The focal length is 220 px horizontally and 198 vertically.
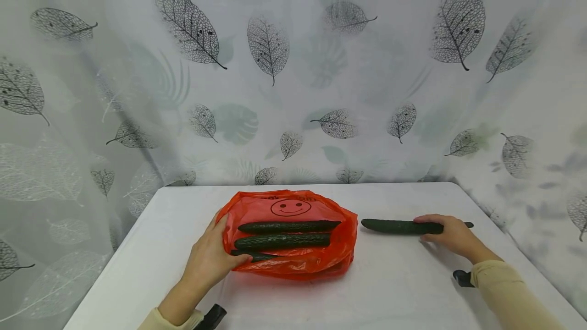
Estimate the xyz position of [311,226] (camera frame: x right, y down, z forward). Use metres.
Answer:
(0.052, 0.182, 0.576)

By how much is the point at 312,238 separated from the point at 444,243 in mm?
293

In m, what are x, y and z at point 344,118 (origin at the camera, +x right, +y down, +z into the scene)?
(0.151, -0.147, 0.615)

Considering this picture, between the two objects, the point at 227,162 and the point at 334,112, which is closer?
the point at 334,112

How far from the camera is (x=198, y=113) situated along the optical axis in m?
0.607

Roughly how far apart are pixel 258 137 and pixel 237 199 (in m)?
0.247

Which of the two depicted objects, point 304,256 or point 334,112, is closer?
point 304,256

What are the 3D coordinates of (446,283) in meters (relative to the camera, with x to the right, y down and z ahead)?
(0.332, 0.283, 0.466)

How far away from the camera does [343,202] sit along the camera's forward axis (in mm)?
663

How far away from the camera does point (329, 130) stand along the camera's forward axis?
0.643 m

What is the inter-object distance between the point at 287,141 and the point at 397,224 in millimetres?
388

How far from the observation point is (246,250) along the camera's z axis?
0.526m

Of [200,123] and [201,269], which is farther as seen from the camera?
[200,123]

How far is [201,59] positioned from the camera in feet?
1.694

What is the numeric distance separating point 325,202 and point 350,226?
0.076 meters

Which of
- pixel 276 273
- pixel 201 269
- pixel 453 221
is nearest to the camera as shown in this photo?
pixel 201 269

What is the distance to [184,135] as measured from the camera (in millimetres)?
640

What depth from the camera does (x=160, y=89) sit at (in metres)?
0.543

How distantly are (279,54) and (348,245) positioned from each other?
48.5 centimetres

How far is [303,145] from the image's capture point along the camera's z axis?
679 mm

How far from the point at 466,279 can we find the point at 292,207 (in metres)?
0.395

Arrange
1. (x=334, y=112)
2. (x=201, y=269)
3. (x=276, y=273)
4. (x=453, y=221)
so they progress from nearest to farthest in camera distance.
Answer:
(x=201, y=269) → (x=276, y=273) → (x=453, y=221) → (x=334, y=112)

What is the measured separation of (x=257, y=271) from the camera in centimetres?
40.7
